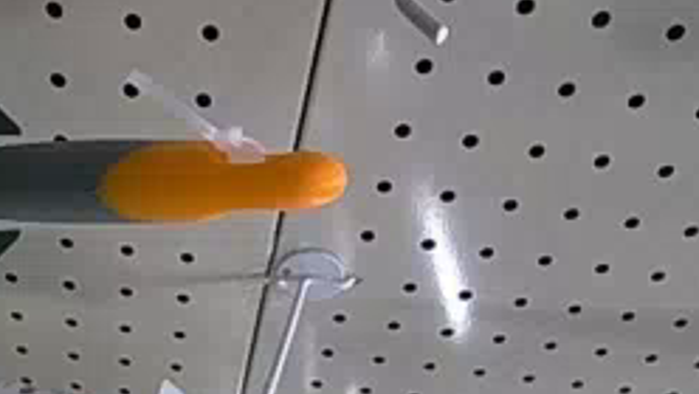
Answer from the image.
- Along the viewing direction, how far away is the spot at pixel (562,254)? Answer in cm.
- 30.8 cm
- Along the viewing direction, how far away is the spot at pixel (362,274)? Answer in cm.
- 30.7 cm
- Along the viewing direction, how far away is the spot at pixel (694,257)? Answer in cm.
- 31.5 cm
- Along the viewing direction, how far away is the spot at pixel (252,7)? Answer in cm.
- 22.0 cm
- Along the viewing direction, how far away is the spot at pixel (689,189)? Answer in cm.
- 28.9 cm
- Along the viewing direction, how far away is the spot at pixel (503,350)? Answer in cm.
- 35.1 cm
